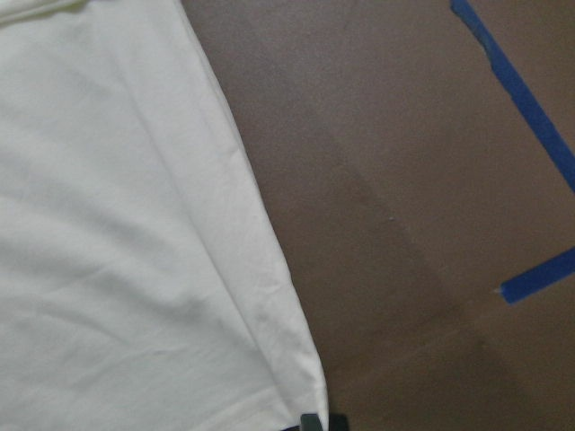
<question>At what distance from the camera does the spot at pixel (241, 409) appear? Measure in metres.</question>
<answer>0.200 m.</answer>
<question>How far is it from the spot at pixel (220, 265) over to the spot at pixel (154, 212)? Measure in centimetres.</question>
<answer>4.8 cm.</answer>
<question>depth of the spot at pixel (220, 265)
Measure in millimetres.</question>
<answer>210 mm.</answer>
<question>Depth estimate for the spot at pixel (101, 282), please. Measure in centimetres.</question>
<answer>21.8 cm.</answer>
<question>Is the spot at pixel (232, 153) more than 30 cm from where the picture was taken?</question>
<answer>No.</answer>
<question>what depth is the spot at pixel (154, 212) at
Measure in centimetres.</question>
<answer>22.2 cm.</answer>
